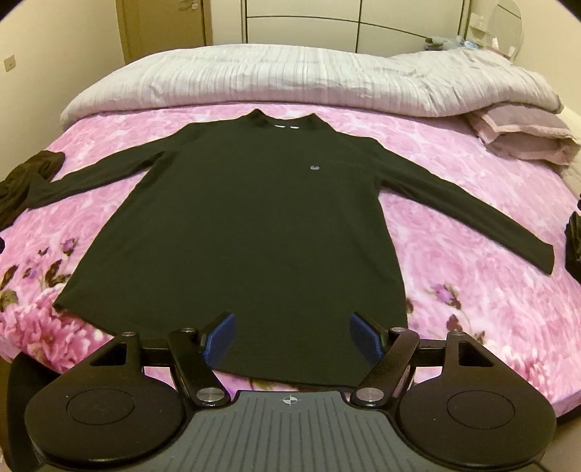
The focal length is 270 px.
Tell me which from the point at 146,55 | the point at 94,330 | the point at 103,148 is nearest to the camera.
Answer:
the point at 94,330

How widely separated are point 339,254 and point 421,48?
7.086 feet

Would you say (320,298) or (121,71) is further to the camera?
(121,71)

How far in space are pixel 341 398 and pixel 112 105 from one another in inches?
42.96

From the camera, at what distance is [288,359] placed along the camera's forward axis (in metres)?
0.27

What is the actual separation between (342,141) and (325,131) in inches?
2.10

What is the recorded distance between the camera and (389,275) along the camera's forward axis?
1.114ft

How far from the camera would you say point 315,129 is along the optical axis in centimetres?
60.7

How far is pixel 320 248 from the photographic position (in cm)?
37.0

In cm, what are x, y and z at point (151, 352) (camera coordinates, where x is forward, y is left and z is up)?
(7.8, 4.7, -3.4)

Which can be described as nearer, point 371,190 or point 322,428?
point 322,428

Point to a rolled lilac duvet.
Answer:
(290, 83)

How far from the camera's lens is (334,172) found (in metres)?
0.50

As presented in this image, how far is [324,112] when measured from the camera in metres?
0.70

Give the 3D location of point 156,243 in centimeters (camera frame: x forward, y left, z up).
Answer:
(36.3, 19.9, 1.4)

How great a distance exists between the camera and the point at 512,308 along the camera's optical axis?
1.028 feet

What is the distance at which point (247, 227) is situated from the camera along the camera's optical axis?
0.39 m

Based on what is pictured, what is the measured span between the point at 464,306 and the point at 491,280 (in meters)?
0.09
